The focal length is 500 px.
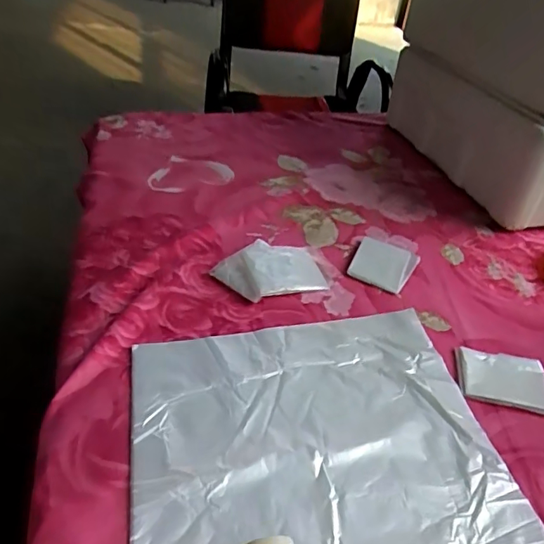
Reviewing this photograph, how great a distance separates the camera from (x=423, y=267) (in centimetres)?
61.4

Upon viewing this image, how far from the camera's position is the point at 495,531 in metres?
0.374

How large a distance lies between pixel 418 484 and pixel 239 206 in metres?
0.421

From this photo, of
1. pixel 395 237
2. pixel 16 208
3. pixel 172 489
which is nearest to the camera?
pixel 172 489

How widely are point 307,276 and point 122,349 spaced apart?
218 mm

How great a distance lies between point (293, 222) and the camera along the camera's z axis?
2.249 ft

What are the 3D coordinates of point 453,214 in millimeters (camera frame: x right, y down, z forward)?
(258, -81, 704)

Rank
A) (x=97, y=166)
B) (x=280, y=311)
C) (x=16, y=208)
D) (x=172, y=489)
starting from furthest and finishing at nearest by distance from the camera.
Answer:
1. (x=16, y=208)
2. (x=97, y=166)
3. (x=280, y=311)
4. (x=172, y=489)

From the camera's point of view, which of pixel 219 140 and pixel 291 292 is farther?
pixel 219 140

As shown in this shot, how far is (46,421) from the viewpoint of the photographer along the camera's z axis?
1.428 feet

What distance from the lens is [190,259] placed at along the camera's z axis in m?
0.601

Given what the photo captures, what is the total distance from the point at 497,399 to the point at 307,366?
0.181 metres

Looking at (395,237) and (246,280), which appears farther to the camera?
(395,237)

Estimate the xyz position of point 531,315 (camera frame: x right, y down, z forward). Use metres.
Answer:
(0.294, 0.049, 0.564)

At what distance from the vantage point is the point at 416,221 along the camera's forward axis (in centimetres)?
68.4

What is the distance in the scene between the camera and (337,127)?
87.2 centimetres

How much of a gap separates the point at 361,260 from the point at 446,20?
0.393 metres

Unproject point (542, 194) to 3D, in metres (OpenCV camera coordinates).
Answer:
(0.352, -0.100, 0.646)

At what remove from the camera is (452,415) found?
0.451 metres

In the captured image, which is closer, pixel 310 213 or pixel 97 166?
pixel 310 213

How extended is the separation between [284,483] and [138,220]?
401 millimetres

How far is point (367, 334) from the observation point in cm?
51.6

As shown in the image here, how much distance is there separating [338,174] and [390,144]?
156mm
